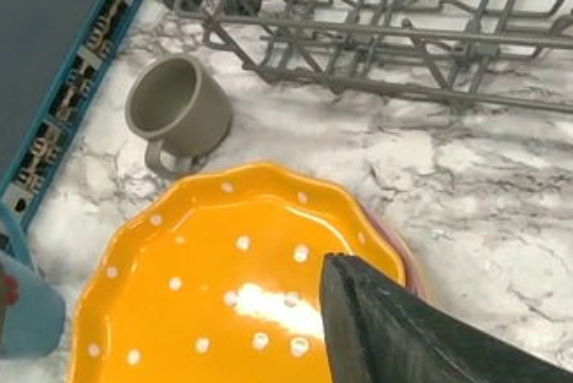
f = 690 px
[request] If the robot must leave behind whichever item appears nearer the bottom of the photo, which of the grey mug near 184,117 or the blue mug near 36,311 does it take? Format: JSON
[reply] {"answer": "the grey mug"}
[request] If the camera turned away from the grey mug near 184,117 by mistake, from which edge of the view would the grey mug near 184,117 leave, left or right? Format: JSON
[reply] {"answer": "left"}
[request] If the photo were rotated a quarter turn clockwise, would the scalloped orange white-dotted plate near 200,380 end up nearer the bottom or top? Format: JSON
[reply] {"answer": "top"}
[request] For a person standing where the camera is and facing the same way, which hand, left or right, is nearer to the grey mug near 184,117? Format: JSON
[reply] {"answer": "left"}
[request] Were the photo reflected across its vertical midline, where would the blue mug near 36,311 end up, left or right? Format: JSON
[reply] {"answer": "right"}
